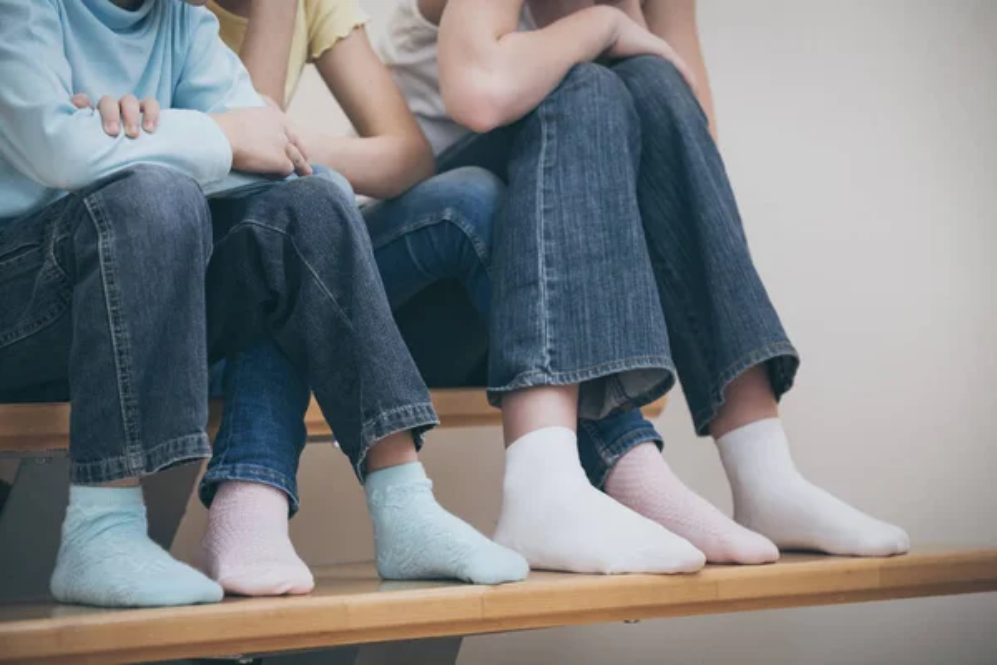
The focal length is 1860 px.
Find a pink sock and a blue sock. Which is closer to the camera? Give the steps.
Pink sock: pixel (683, 509), depth ≈ 178.7 cm
Blue sock: pixel (120, 556), depth ≈ 156.4 cm
Depths: 156.4 < 178.7
Closer: blue sock
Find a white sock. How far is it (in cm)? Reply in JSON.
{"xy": [579, 516], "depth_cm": 169.7}
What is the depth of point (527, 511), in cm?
173.4
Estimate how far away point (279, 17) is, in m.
2.07
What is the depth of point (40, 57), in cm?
163.1
